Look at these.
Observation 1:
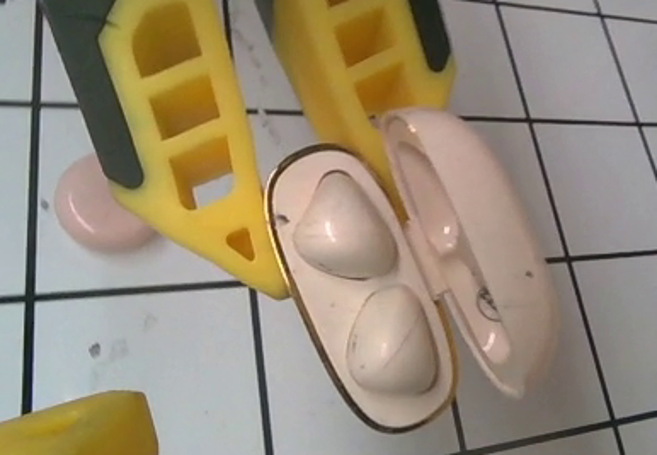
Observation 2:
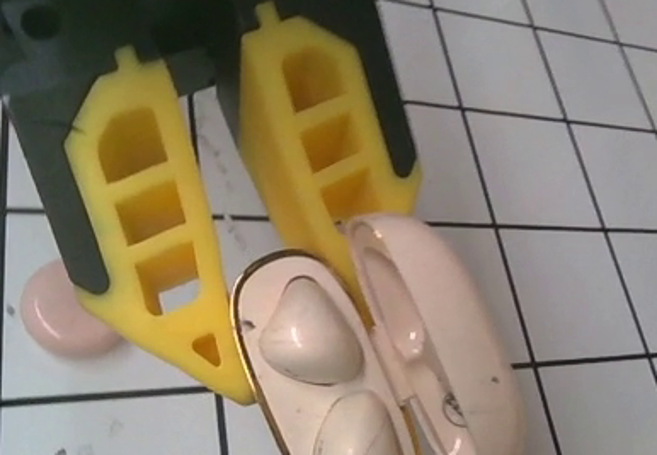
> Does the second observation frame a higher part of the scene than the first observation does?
yes
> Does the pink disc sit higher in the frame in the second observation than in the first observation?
no
